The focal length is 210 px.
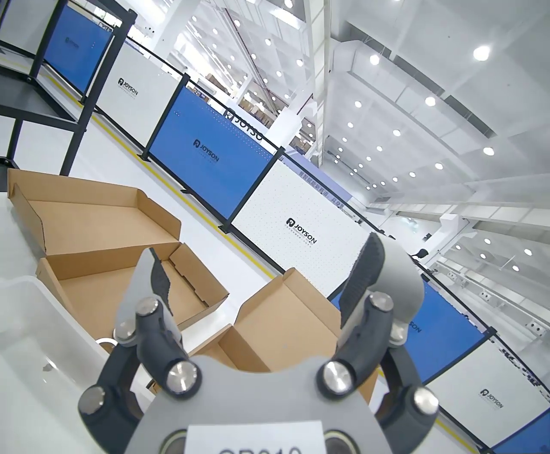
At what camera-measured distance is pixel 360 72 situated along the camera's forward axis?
3.420 metres

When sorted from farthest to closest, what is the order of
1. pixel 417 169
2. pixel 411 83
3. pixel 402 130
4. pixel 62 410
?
pixel 417 169, pixel 402 130, pixel 411 83, pixel 62 410

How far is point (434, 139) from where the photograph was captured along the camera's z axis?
3.571 metres

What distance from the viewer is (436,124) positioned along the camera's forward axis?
3282 millimetres

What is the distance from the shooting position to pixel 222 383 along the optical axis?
54 mm

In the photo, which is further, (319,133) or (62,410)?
(319,133)

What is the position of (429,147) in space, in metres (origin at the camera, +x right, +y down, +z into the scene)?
(3.072, -1.559, 3.799)

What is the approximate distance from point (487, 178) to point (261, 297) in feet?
16.571

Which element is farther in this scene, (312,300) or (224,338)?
(312,300)

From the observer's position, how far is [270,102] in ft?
17.704

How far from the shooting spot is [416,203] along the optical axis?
5.452 metres

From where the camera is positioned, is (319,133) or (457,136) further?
(319,133)

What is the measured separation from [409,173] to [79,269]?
611.4 centimetres

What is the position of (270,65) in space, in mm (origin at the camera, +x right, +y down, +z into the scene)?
(-32, -3701, 4474)

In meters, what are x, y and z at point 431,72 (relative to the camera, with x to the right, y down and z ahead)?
(2.216, -2.150, 2.591)

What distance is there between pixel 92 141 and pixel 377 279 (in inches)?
56.54

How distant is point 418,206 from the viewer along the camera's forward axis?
533.2 centimetres

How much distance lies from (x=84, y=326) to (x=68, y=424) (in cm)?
13.6

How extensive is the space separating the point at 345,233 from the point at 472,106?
305.4cm

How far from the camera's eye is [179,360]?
0.063 meters

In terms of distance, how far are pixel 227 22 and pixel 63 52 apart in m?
3.943

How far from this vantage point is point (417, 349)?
61.48 inches

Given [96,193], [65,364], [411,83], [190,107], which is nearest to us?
[65,364]
